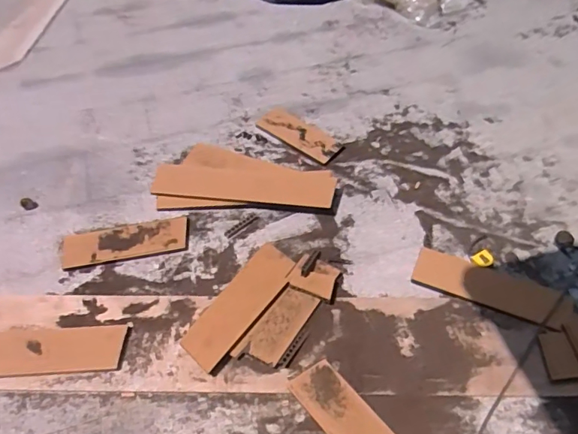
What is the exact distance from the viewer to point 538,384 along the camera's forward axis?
4.867 feet

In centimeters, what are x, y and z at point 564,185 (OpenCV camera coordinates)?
(112.6, -13.0, 198.1)

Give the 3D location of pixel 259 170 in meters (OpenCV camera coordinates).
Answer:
(-0.121, -0.188, 1.977)

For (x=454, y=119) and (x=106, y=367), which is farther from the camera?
(x=454, y=119)

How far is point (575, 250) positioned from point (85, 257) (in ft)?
5.85

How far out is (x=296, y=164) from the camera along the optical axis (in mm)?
2114

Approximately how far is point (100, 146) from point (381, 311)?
1371 mm

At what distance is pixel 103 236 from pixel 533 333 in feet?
5.03

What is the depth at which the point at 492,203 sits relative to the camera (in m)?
1.93

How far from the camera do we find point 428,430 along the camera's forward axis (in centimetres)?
140.9

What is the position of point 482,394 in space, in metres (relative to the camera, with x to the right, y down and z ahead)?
(0.587, 0.539, 1.473)

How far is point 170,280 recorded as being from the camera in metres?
1.74

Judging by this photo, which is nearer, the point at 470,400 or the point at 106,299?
the point at 470,400

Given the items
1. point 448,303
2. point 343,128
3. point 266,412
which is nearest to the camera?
point 266,412

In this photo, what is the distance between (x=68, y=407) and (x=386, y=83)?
1.92m

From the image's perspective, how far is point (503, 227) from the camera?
186.5 cm

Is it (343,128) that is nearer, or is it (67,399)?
(67,399)

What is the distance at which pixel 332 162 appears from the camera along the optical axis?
6.853 feet

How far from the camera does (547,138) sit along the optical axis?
7.031 ft

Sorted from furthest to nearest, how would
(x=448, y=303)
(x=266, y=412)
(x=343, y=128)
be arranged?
(x=343, y=128), (x=448, y=303), (x=266, y=412)

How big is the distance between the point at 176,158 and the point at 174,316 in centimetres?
72.5

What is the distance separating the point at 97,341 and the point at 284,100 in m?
1.37

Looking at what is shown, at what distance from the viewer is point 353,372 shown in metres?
1.52
